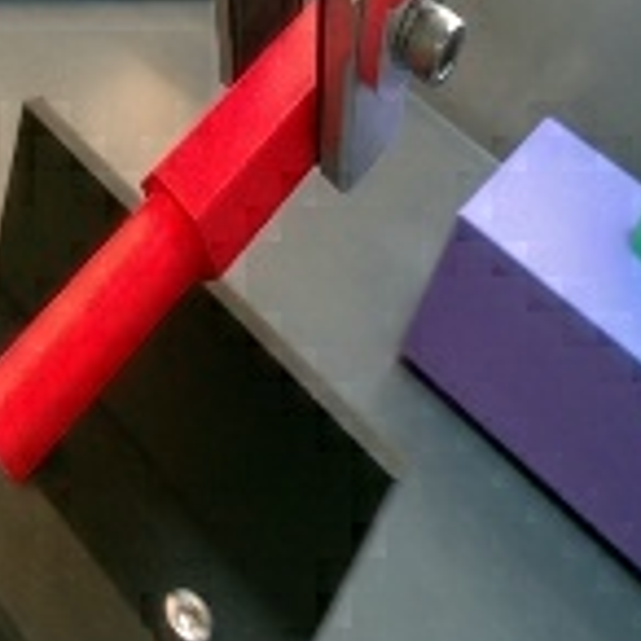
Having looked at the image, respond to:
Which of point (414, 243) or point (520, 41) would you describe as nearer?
point (414, 243)

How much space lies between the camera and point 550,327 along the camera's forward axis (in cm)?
25.1

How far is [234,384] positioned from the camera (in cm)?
16.0

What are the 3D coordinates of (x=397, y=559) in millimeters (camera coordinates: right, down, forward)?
(22, 52, 209)

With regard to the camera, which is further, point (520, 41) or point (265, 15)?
point (520, 41)

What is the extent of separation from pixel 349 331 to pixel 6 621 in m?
0.167

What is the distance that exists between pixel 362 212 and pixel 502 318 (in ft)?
0.389

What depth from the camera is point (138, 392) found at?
17.4 cm

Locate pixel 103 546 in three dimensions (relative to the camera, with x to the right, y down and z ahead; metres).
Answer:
(-0.049, 0.038, 0.155)

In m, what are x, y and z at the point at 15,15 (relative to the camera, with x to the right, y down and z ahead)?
(-0.151, -0.113, 0.321)

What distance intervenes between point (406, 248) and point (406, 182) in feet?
0.235

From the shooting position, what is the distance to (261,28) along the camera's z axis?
0.477ft

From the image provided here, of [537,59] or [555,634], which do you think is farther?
[537,59]

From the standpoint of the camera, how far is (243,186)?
130mm

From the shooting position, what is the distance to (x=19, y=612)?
0.447 ft

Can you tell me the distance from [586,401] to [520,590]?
0.058 metres

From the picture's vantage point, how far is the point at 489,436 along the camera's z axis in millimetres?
276

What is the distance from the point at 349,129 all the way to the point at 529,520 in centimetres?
16.2

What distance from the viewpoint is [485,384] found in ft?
0.874

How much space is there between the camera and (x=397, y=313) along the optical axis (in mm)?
306

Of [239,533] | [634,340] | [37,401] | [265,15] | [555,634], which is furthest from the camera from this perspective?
[634,340]

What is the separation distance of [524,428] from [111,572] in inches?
6.53

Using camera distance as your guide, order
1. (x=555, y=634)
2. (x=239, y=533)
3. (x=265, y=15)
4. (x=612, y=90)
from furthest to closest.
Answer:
(x=612, y=90) > (x=555, y=634) > (x=239, y=533) > (x=265, y=15)
